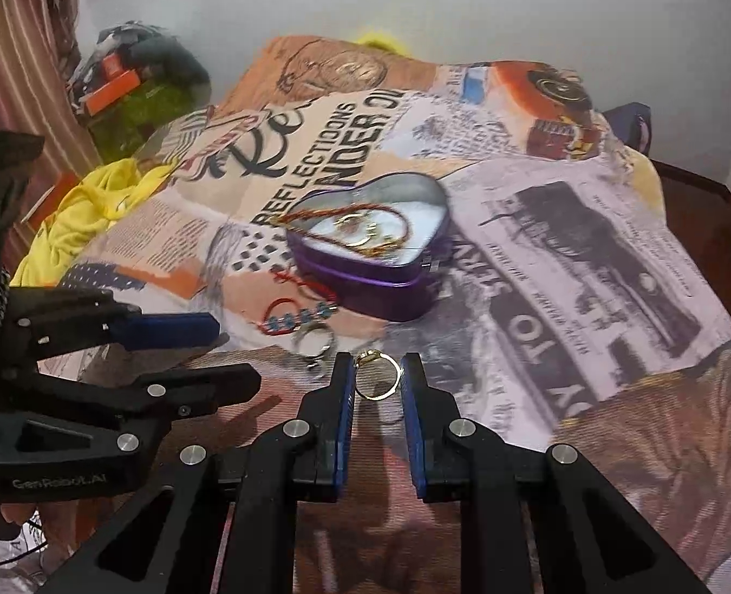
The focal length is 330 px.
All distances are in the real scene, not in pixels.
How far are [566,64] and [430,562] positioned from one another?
1592 mm

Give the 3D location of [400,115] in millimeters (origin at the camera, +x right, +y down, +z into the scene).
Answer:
(38, -201, 331)

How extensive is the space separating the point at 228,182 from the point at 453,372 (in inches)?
10.68

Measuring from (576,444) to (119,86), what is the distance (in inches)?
69.44

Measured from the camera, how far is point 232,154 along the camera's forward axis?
314mm

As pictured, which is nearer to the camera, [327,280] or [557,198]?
[327,280]

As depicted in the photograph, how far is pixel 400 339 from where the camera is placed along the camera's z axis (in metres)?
0.163

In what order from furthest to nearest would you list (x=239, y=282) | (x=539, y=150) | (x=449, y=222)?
(x=539, y=150) → (x=239, y=282) → (x=449, y=222)

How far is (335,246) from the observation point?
182 millimetres

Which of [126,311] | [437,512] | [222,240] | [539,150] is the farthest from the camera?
[539,150]

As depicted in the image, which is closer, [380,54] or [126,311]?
[126,311]

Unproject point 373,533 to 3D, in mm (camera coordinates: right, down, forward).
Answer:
(3, 90, 104)

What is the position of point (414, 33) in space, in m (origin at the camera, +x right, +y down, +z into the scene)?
(0.196, -1.074, 1.044)

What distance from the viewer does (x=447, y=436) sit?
0.252ft

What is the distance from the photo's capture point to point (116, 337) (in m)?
0.127

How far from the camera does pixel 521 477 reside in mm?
63

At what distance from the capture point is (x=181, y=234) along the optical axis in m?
0.223

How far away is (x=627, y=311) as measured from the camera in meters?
0.144

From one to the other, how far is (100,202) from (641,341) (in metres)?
0.769

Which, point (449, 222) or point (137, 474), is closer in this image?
point (137, 474)

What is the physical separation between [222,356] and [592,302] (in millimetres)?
204

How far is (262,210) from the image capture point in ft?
0.884

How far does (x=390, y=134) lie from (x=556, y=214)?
7.12 inches
